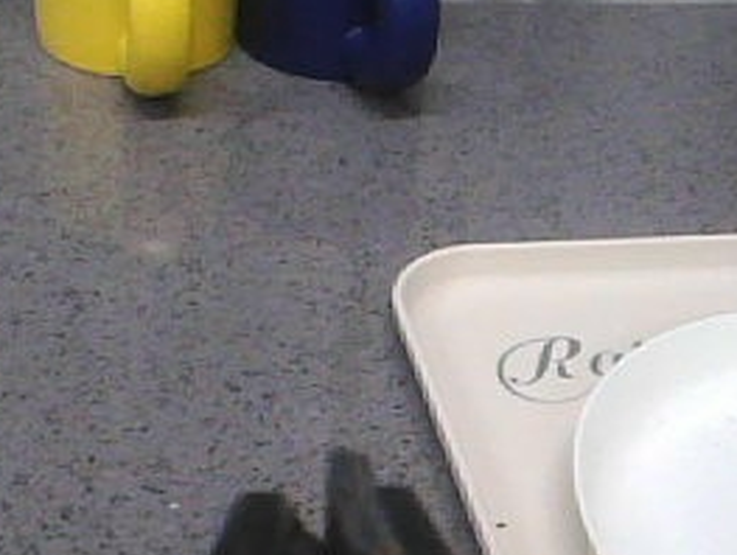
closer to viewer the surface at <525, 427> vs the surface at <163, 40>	the surface at <525, 427>
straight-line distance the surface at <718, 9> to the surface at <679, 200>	8.1in
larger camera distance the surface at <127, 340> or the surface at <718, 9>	the surface at <718, 9>
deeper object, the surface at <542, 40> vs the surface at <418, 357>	the surface at <542, 40>
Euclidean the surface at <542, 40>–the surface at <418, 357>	11.1in
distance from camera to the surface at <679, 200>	20.6in
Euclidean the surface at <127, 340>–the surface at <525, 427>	4.8in
